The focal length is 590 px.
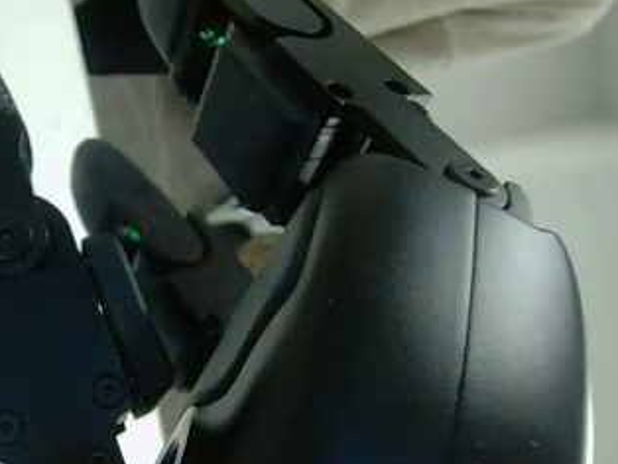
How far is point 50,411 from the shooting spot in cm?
6.6

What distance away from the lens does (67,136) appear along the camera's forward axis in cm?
56.1

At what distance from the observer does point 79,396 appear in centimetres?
6.8

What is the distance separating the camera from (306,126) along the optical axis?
0.10m

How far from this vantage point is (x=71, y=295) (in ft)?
0.24

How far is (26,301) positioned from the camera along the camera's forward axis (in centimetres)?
7.1

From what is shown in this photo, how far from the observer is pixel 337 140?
0.10m
